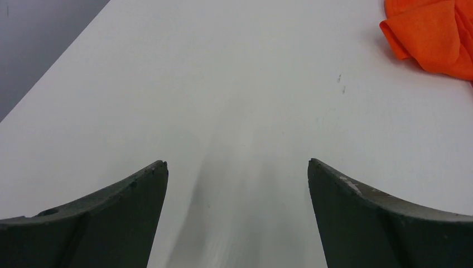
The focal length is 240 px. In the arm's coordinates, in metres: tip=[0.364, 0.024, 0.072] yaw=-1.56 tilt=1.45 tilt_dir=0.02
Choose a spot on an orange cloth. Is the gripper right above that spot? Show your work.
Orange cloth: at (428, 25)
Where the gripper would land: (240, 196)
Error right in the image ≈ 0.210 m
Error up in the image ≈ 0.179 m
Image right, in the arm's axes = (cos(yaw), sin(yaw)) = (cos(-1.56), sin(-1.56)) = (0.011, -1.000)
Image up, in the arm's axes = (-sin(yaw), cos(yaw)) = (1.000, 0.011)
Move = error right * image right + error up * image up = 0.210 * (0.011, -1.000) + 0.179 * (1.000, 0.011) = (0.181, -0.208) m
New position = tip + move = (0.364, 0.024) + (0.181, -0.208) = (0.545, -0.184) m
Length of the move = sqrt(0.181^2 + (-0.208)^2) = 0.276 m
Lined up (within 0.02 m)? 0.276 >= 0.02, so no
